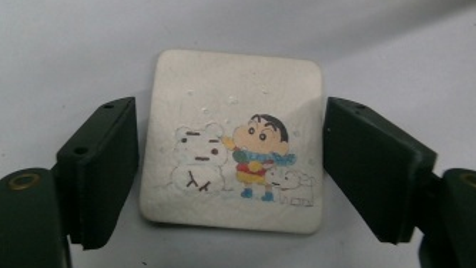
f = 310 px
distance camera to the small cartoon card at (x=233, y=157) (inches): 3.4
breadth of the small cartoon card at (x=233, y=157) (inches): 2.0
